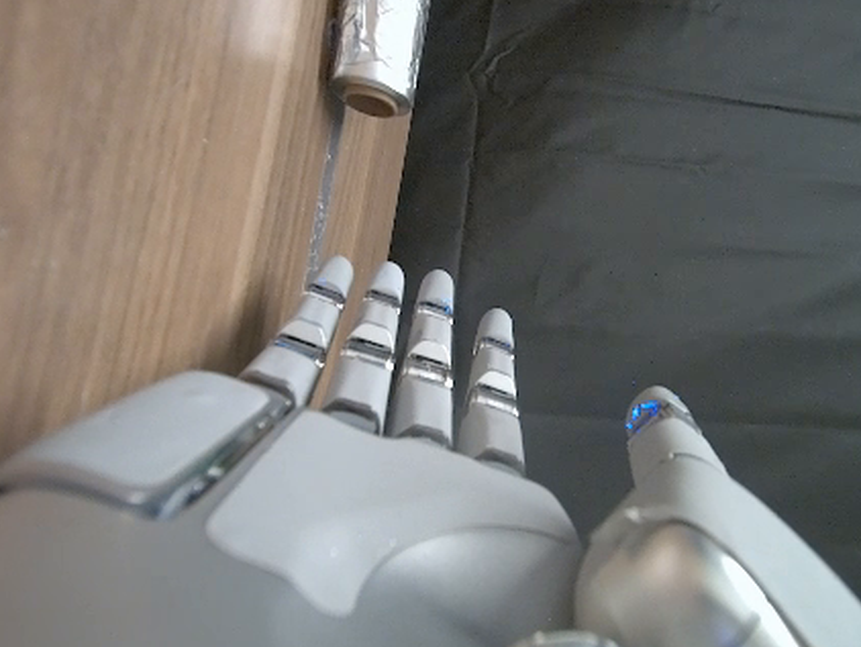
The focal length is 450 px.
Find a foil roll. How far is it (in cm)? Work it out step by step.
Pixel: (372, 88)
Opposite edges: (338, 25), (423, 38)
Size in pixels = √((423 − 338)² + (38 − 25)²) = 86 px
Real size ≈ 4.3 cm
Depth = focal length × real size / size in pixels = 450 × 4.3 / 86 = 22.5 cm
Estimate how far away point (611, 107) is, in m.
0.557
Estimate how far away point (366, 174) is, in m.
0.350
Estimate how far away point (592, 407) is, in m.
0.524
